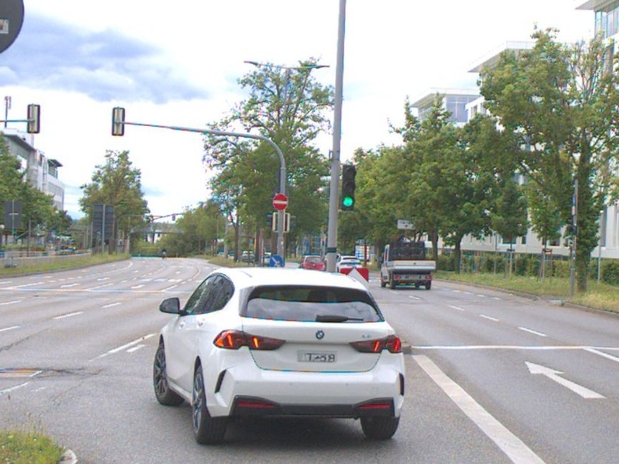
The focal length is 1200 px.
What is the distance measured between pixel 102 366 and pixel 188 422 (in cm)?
611

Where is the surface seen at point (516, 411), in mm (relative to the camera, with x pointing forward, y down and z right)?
(12880, 1852, 2245)

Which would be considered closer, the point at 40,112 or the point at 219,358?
the point at 219,358

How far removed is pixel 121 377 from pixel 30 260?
6342cm

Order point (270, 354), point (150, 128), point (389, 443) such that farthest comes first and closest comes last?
point (150, 128) > point (389, 443) > point (270, 354)

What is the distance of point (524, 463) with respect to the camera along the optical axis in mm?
9508

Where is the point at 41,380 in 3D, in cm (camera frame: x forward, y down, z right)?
(1558, 182, -342)

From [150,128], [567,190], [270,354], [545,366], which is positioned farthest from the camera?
[567,190]

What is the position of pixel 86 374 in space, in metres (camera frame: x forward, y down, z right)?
(16.57, 1.85, -3.04)

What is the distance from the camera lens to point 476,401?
1369 cm

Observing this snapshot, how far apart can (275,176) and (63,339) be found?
27.6 m

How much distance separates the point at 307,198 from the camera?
50428 mm

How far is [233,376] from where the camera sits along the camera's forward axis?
9.54m

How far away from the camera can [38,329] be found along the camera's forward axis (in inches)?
983

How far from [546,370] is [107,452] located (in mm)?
9027

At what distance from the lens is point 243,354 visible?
963 centimetres

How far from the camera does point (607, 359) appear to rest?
62.9ft

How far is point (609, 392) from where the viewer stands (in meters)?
14.7

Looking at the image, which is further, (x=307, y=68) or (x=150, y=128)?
(x=307, y=68)

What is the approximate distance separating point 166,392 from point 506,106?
35.7m

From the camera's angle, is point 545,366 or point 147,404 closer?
point 147,404

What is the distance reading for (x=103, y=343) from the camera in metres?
21.9

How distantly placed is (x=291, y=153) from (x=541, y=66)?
35.4ft
